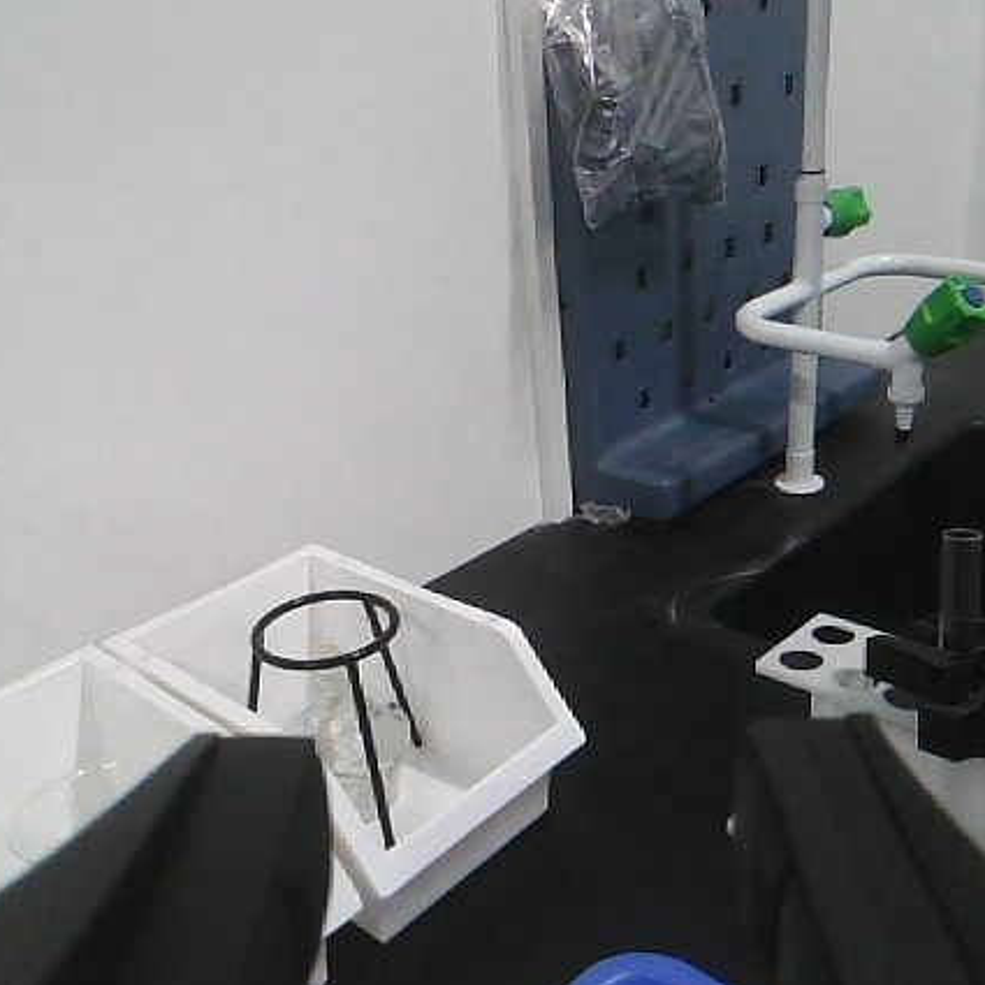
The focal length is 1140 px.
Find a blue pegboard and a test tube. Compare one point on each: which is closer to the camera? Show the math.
Blue pegboard: at (677, 402), depth ~ 111.0 cm
Test tube: at (960, 587), depth ~ 55.4 cm
Comparison: 55.4 < 111.0
Closer to the camera: test tube
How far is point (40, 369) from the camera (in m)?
0.665
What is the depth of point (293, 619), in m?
0.693
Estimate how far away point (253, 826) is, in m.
0.111
